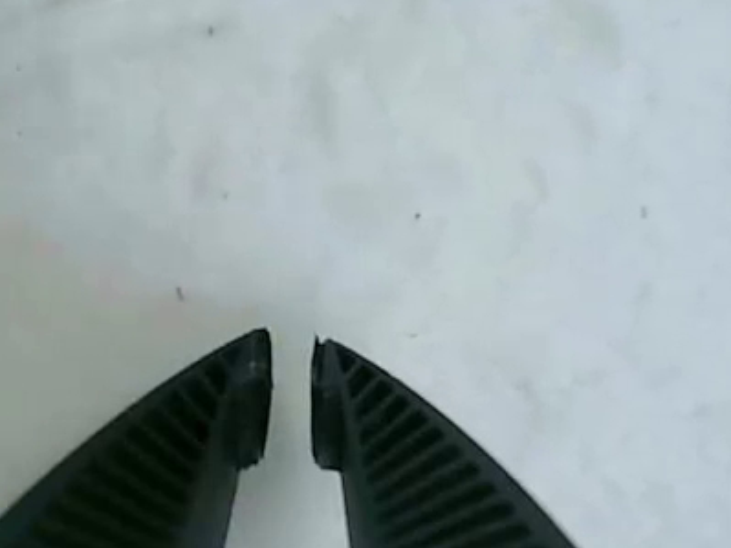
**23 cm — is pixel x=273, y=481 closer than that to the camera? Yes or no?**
yes

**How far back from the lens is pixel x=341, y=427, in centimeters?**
11.5 cm

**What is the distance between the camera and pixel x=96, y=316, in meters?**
0.137 m

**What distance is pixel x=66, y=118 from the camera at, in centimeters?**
13.6 cm

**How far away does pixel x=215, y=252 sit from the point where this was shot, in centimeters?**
13.9 cm

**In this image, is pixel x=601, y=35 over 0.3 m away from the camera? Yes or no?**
no

